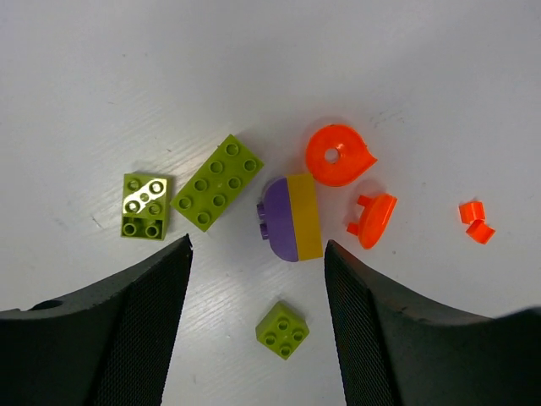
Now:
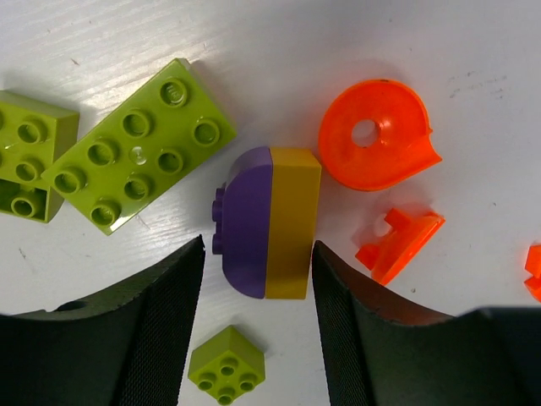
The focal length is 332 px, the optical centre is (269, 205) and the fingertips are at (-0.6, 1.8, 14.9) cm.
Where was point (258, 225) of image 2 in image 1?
[285, 214]
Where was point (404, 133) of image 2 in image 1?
[352, 150]
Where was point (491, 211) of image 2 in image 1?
[424, 188]
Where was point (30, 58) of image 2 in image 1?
[145, 153]
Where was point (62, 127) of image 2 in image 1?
[168, 183]
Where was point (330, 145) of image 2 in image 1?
[315, 165]
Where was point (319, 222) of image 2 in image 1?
[320, 211]
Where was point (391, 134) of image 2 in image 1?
[345, 152]
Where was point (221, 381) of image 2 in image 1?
[280, 337]
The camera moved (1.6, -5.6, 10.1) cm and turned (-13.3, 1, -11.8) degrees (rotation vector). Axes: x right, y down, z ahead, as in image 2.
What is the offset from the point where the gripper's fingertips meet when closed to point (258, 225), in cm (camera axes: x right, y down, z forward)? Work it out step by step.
Same point in image 1: (285, 214)
Lens distortion: small
With the camera's turn undone = (285, 214) rotated by (13.3, -1, 11.8) degrees = (285, 139)
Disparity in y = 139 - 225 = -86 px
Pixels from centre = 139 - 205 = -66 px
Depth = (focal length * move down - pixels from centre * move ahead) / disparity = (332 * (-5.6) - (-66) * 10.1) / (-86) = (-1859.2 - (-666.6)) / (-86) = -1192.6 / (-86) = 13.9 cm
Right of the camera = (x - centre x) * depth / focal length = (258 - 269) * 13.9 / 332 = -0.5 cm
Down from the camera = (y - centre y) * depth / focal length = (225 - 205) * 13.9 / 332 = 0.8 cm
Offset = (right, down, depth) - fingertips = (-0.5, 0.8, 13.9) - (-0.6, 1.8, 14.9) = (0.1, -1.0, -1.0) cm
Would the fingertips close on that exact spot? maybe
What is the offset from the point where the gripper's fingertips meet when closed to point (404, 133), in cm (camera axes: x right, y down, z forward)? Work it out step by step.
Same point in image 1: (352, 150)
Lens distortion: small
With the camera's turn undone = (352, 150) rotated by (13.3, -1, 11.8) degrees = (369, 86)
Disparity in y = 86 - 133 = -47 px
Pixels from centre = 86 - 205 = -119 px
Depth = (focal length * move down - pixels from centre * move ahead) / disparity = (332 * (-5.6) - (-119) * 10.1) / (-47) = (-1859.2 - (-1201.9)) / (-47) = -657.3 / (-47) = 14.0 cm
Right of the camera = (x - centre x) * depth / focal length = (404 - 269) * 14.0 / 332 = 5.7 cm
Down from the camera = (y - centre y) * depth / focal length = (133 - 205) * 14.0 / 332 = -3.0 cm
Offset = (right, down, depth) - fingertips = (5.7, -3.0, 14.0) - (-0.6, 1.8, 14.9) = (6.3, -4.8, -0.9) cm
Would the fingertips close on that exact spot? no
